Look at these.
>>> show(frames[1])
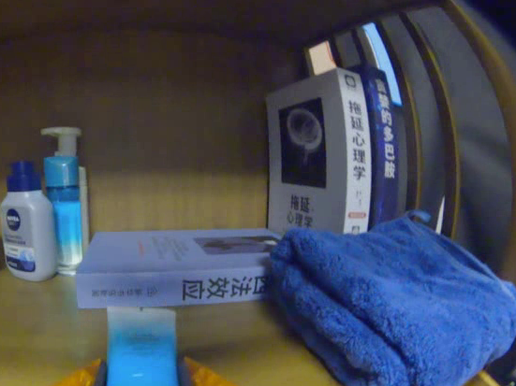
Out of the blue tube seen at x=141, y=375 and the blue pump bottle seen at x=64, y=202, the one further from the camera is the blue pump bottle.
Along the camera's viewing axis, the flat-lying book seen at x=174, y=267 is 23 cm out.
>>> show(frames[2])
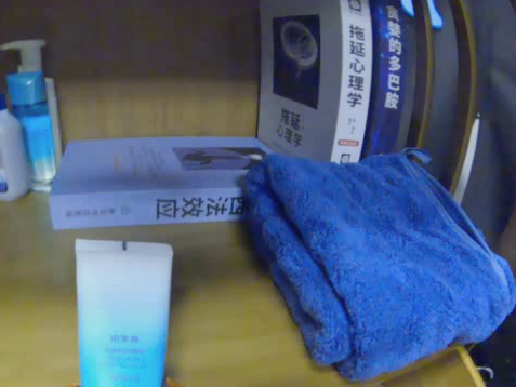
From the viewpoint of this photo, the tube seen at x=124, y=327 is 11 cm away.
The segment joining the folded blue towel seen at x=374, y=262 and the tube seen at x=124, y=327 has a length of 13 cm.
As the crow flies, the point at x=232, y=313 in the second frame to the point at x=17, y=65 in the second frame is 36 cm.
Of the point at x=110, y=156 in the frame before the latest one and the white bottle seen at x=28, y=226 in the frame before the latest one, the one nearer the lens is the white bottle seen at x=28, y=226 in the frame before the latest one.
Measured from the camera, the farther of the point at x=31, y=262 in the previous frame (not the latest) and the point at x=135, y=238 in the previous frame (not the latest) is the point at x=135, y=238 in the previous frame (not the latest).
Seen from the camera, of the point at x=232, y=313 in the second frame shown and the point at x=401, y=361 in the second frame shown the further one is the point at x=232, y=313 in the second frame shown.
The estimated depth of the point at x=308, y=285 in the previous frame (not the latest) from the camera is 19 cm.
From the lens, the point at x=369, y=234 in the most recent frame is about 20 cm away.
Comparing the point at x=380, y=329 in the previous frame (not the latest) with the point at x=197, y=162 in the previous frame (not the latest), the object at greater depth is the point at x=197, y=162 in the previous frame (not the latest).
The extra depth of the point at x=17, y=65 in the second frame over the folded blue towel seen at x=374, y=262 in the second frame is 13 cm.
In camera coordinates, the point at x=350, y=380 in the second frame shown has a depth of 16 cm.
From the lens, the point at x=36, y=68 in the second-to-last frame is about 30 cm away.
